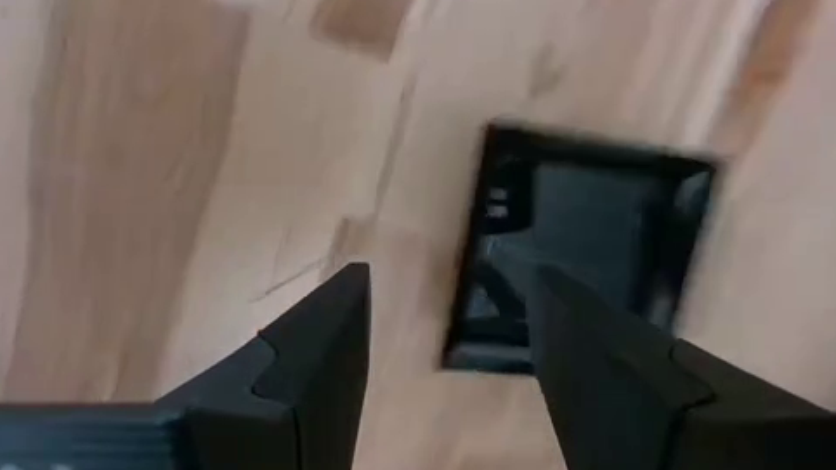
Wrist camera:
[request] Need the left-right offset of the small square black plate located at 587,235 wrt the fingertips. Give it in centimetres. Write numbers in words.
[reply] Right: four centimetres.
[request] How far ahead along the tool axis is the small square black plate located at 587,235 from the TCP in centimetres? Write numbers in words.
[reply] Four centimetres.
